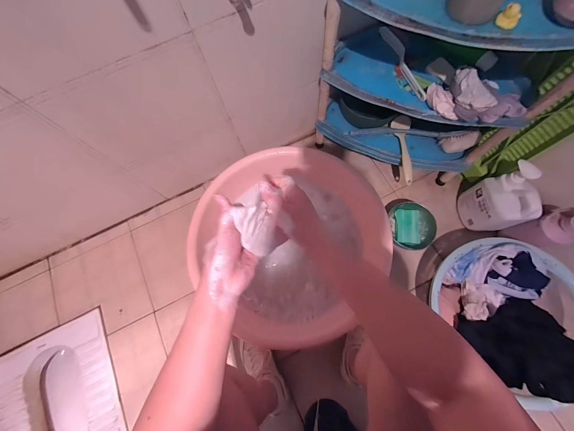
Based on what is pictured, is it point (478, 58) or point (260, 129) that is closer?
point (478, 58)

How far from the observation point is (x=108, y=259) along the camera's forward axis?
0.838 meters

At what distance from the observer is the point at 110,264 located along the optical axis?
833 millimetres

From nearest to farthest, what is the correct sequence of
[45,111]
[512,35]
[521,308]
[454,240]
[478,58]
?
1. [512,35]
2. [45,111]
3. [478,58]
4. [521,308]
5. [454,240]

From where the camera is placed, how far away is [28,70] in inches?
16.10

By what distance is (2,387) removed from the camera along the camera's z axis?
0.736 metres

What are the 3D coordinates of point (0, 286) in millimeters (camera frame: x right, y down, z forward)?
(-972, 241, 819)

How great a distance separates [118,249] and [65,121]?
47.3 cm

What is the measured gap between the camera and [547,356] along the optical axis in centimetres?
54.9

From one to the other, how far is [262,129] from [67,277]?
2.743 ft

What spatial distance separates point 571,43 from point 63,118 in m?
0.916

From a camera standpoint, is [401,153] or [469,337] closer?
[469,337]

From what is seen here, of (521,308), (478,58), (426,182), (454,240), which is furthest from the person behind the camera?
(426,182)

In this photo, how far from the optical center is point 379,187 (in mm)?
868

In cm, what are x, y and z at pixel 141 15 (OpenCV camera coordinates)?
(-24.1, -33.1, 40.0)

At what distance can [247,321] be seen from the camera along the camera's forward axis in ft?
2.248

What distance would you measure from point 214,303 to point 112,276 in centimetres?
74.6

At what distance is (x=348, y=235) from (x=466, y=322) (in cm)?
36.5

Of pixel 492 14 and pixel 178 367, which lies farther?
pixel 492 14

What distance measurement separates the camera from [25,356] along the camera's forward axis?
761mm

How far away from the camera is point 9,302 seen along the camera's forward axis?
0.814 metres

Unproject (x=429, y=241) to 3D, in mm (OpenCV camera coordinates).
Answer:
(426, 77, 721)

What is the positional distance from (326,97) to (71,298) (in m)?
1.045
